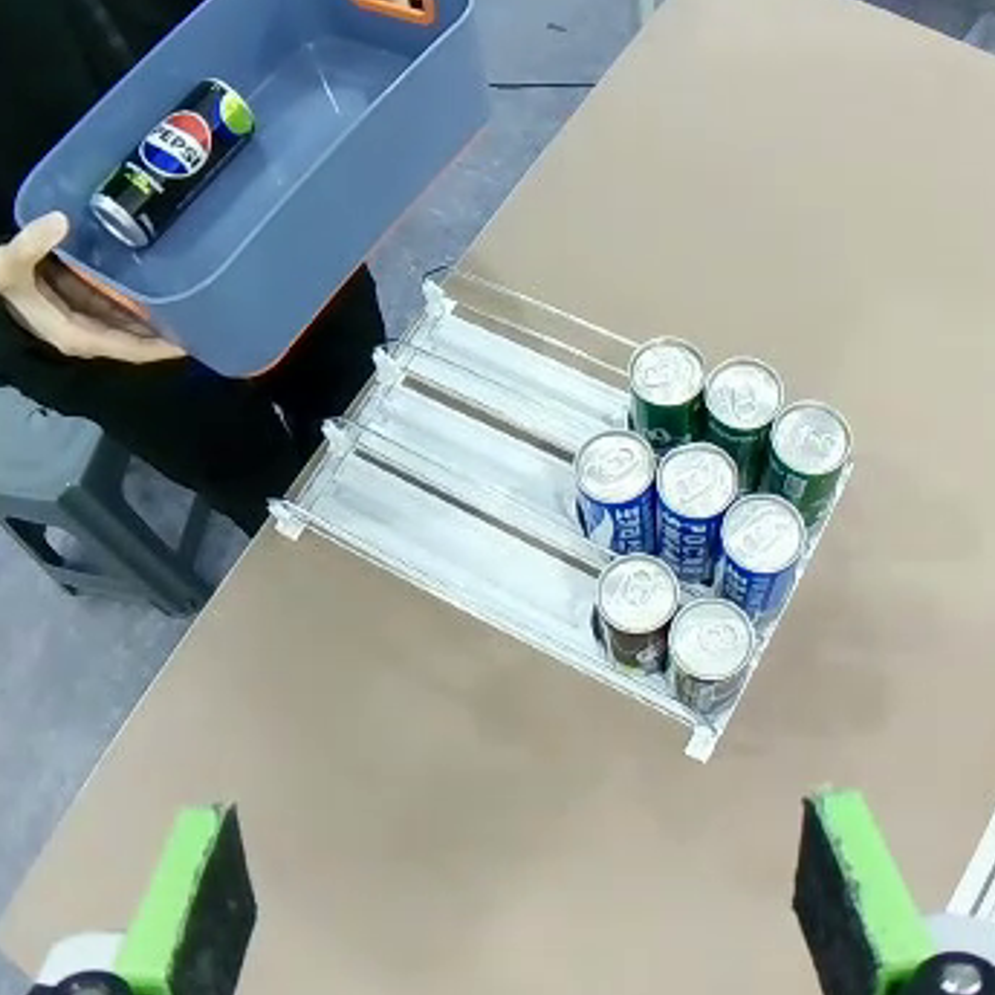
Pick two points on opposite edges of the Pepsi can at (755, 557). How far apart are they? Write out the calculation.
True span ≈ 4.6 cm
Endpoints: (723, 554), (798, 563)
Span in pixels = √((798 - 723)² + (563 - 554)²) = 76 px
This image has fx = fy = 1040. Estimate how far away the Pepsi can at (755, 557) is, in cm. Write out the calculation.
Distance = focal length · true span / span in pixels = 1040 · 4.6 / 76 = 62.9 cm
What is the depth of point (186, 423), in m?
0.964
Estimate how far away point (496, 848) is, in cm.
70.3
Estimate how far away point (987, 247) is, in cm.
84.2
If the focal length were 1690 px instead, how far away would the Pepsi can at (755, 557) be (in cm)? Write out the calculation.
Distance = focal length · true span / span in pixels = 1690 · 4.6 / 76 = 102.3 cm
